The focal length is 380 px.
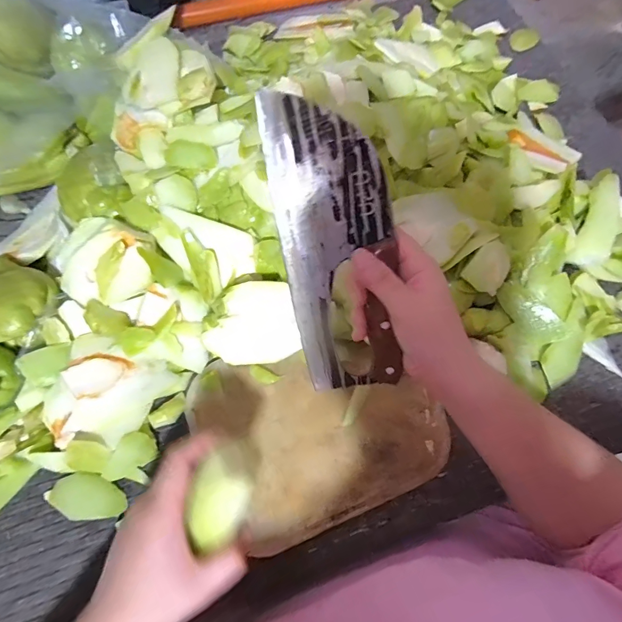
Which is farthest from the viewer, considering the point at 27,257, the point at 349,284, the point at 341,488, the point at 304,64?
the point at 304,64

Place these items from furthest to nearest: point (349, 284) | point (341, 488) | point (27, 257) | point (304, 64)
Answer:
1. point (304, 64)
2. point (27, 257)
3. point (341, 488)
4. point (349, 284)

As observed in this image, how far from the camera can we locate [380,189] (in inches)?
10.52

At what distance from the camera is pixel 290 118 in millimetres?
254

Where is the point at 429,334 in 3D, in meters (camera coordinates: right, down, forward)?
(0.089, 0.018, 0.278)

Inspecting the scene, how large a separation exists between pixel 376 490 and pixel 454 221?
28.1 cm

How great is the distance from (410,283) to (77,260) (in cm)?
32.9

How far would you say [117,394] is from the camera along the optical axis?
385mm

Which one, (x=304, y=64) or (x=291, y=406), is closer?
(x=291, y=406)

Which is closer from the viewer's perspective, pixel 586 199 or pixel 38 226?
pixel 586 199

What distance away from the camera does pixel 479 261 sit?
377 millimetres

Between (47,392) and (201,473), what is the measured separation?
209mm

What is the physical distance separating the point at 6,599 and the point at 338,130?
47.2 centimetres

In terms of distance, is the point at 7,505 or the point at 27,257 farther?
the point at 27,257

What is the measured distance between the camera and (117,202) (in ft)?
1.319

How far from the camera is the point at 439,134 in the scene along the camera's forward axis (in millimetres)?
398

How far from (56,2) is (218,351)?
504 mm

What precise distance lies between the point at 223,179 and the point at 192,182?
0.033 meters

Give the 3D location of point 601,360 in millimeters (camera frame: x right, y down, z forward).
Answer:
(310, 53, 388)

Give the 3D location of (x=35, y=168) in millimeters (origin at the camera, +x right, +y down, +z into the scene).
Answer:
(-326, -168, 481)

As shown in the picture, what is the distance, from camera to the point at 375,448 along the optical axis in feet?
1.191

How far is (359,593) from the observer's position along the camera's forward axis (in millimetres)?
309

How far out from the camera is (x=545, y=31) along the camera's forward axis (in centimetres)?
120.3
